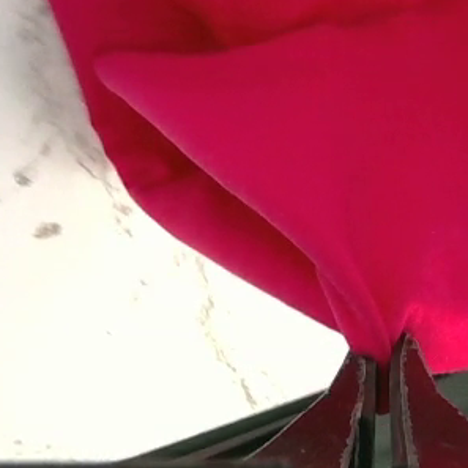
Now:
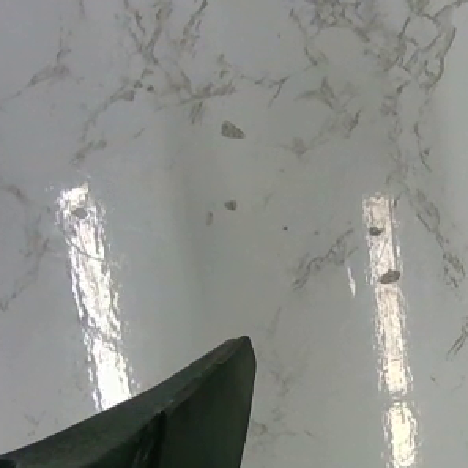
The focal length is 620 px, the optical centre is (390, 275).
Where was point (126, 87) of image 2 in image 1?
out of view
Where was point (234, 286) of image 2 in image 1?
out of view
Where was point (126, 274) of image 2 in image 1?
out of view
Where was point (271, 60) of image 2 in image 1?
out of view
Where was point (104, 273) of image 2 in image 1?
out of view
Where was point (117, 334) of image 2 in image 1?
out of view
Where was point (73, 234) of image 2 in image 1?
out of view
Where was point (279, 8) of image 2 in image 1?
out of view
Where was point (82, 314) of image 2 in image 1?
out of view
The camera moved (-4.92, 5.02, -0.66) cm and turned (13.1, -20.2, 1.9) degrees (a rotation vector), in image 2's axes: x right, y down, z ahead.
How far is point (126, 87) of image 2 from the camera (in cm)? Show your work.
In image 1: out of view, so can't triangulate
Depth by eye ≈ 26.5 cm
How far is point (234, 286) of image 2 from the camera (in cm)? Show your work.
In image 1: out of view, so can't triangulate
Depth by eye ≈ 29.2 cm
